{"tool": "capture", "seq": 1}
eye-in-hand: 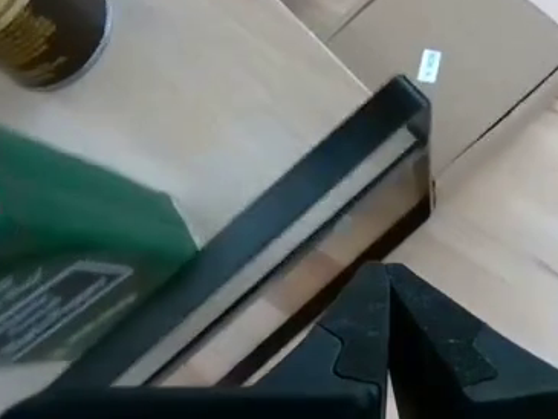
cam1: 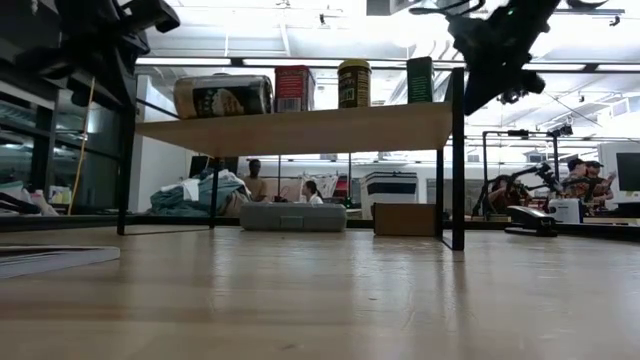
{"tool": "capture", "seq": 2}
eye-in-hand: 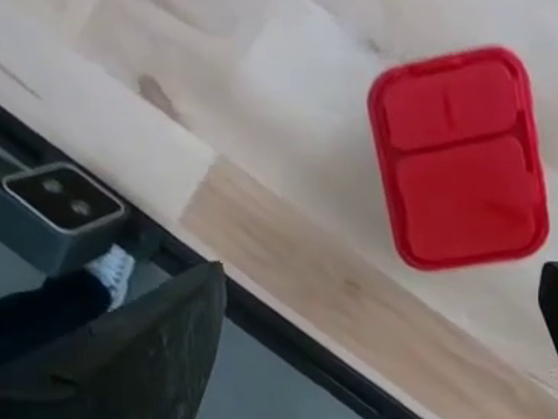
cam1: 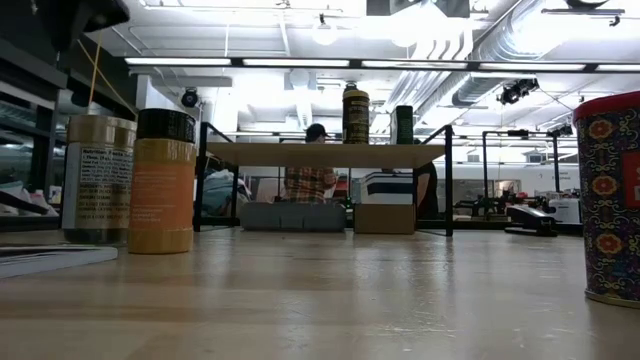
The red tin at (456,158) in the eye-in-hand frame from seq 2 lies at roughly 14.3cm from the camera.
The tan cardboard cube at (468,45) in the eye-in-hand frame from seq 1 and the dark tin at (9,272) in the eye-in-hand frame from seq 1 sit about 22.4cm from each other.
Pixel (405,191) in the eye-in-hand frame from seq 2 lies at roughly 15.0cm from the camera.
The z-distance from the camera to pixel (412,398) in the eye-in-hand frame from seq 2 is 25.3cm.
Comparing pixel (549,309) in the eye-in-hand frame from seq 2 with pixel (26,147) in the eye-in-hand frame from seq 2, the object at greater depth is pixel (26,147) in the eye-in-hand frame from seq 2.
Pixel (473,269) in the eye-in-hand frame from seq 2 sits 22.9cm from the camera.
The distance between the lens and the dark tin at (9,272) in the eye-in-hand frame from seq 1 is 11.1cm.
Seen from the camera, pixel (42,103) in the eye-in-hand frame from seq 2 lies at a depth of 28.3cm.
